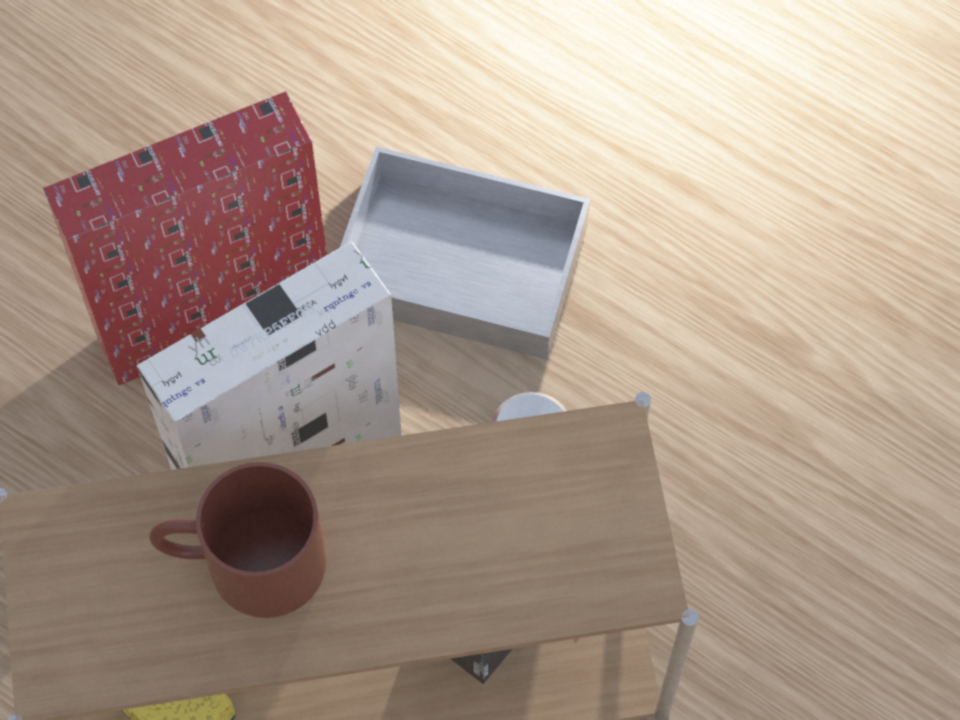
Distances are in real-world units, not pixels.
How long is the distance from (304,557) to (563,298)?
1.667 feet

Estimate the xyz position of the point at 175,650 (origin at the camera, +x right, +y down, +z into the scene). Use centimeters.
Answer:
(-21.3, 20.4, 150.4)

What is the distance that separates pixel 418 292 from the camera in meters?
1.900

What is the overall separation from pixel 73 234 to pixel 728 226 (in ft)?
2.018

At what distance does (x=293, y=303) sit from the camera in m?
1.563

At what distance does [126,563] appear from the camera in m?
1.531

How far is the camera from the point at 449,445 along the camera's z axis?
1571 millimetres

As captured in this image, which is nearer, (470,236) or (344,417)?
(344,417)

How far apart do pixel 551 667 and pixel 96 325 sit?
1.532ft

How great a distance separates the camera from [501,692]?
68.45 inches

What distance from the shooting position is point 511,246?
192.0cm

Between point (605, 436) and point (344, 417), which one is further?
point (344, 417)

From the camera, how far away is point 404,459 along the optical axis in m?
1.566

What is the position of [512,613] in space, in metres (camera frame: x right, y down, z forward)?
(0.023, 0.179, 1.516)

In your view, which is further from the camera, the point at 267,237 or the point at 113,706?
the point at 267,237

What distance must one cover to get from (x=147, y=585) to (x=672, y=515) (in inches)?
19.44

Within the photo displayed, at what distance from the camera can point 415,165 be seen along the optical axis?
1917 millimetres

